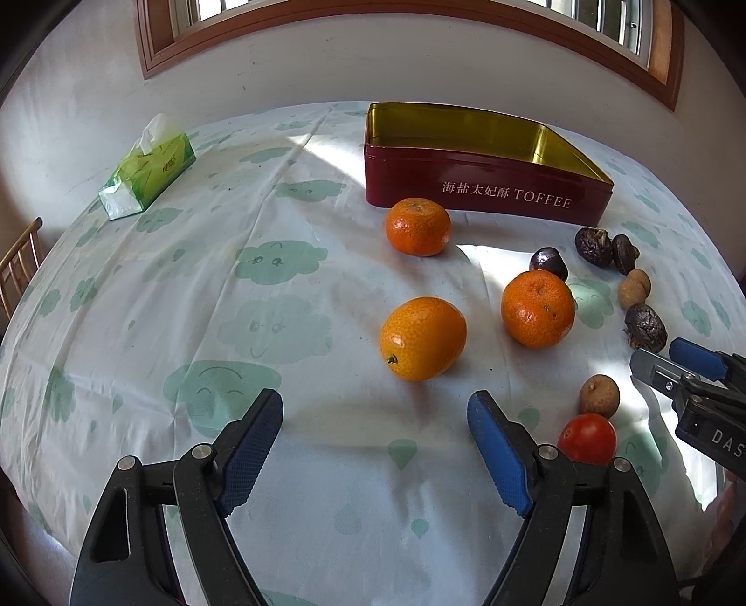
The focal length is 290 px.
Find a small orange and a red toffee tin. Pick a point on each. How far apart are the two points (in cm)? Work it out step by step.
Small orange: at (423, 335), depth ≈ 11.5 cm
Red toffee tin: at (465, 158), depth ≈ 17.4 cm
Gap in the image plane ≈ 12.7 cm
Depth gap = 17.4 - 11.5 = 5.9 cm
Straight-line distance = √(gap in the image plane² + depth gap²) = √(12.7² + 5.9²) = 14.0 cm
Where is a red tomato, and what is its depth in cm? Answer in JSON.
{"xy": [589, 436], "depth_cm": 8.9}
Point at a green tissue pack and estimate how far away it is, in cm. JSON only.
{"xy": [164, 152], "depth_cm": 26.1}
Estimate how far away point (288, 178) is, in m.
0.254
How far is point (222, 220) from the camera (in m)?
0.218
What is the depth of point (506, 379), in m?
0.131
